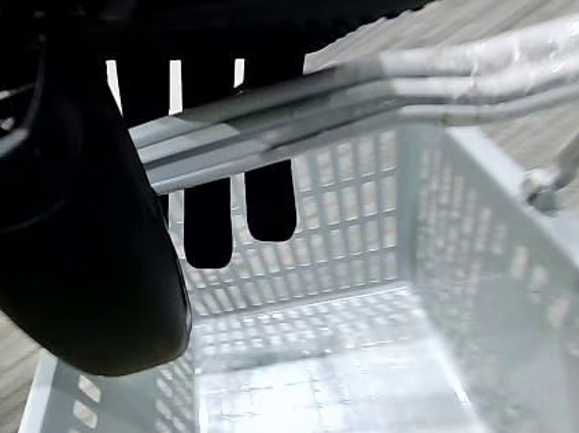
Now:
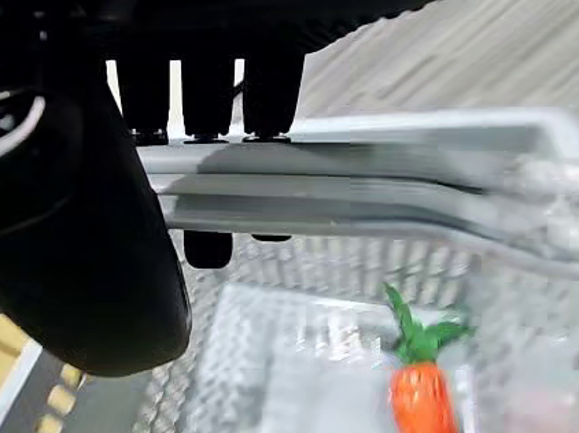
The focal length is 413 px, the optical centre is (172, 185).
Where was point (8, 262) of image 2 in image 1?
on the gripper
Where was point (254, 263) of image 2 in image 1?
hidden
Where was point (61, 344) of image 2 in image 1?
on the gripper
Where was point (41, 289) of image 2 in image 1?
on the gripper
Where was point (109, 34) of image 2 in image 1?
on the gripper
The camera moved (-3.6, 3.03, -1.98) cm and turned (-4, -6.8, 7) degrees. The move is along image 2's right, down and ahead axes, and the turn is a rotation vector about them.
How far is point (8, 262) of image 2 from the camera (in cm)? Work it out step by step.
Same point in image 1: it moves with the camera, so can't triangulate
Depth by eye: about 6.4 cm
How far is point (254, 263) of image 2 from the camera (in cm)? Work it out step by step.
Same point in image 1: hidden, so can't triangulate
Depth by eye: about 40.9 cm
